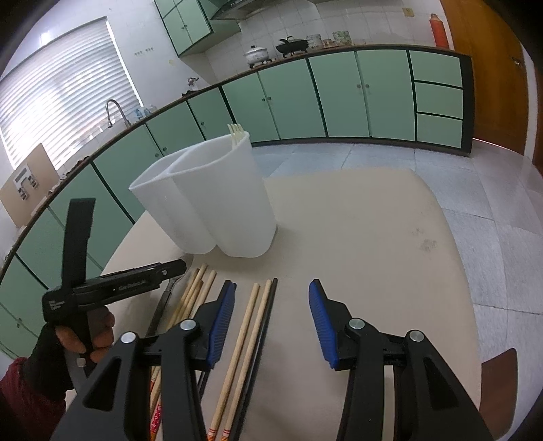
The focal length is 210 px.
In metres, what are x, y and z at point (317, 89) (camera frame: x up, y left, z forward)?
(1.042, -0.334, 1.245)

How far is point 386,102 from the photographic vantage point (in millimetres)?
1045

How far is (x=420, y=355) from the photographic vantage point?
0.05 meters

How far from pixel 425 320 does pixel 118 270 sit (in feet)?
1.45

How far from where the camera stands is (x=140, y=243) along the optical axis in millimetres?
341

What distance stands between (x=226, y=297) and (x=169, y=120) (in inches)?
65.64

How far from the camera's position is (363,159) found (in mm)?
1229

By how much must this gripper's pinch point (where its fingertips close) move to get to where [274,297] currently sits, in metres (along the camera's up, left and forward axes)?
(-0.024, -0.001, 0.054)

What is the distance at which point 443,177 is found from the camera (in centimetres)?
87.8

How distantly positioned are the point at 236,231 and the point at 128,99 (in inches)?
84.59

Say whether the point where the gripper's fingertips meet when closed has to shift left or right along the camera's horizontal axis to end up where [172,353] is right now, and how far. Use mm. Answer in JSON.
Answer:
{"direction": "left", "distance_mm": 36}

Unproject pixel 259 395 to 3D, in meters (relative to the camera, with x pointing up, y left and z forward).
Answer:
(-0.123, 0.009, 0.121)

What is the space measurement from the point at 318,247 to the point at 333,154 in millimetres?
1361

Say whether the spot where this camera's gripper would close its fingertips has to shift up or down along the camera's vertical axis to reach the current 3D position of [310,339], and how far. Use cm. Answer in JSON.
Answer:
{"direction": "down", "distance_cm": 4.8}

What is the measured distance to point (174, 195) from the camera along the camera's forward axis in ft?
0.59

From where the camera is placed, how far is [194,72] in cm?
179.8

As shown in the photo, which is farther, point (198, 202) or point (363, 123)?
point (363, 123)

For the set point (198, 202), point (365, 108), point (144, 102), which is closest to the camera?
point (198, 202)

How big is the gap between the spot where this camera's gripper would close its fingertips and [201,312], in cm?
5.3

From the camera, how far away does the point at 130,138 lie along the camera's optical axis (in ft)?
3.58

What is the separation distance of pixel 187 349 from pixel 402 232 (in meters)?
0.21

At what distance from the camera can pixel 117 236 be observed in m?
1.18

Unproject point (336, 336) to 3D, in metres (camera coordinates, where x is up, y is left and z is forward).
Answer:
(-0.042, -0.026, 0.073)

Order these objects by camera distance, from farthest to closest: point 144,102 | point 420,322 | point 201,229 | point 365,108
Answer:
point 144,102 > point 365,108 > point 201,229 > point 420,322

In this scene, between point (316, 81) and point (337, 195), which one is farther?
point (316, 81)

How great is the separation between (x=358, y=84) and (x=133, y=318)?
1.59 metres

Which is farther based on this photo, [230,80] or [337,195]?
[230,80]
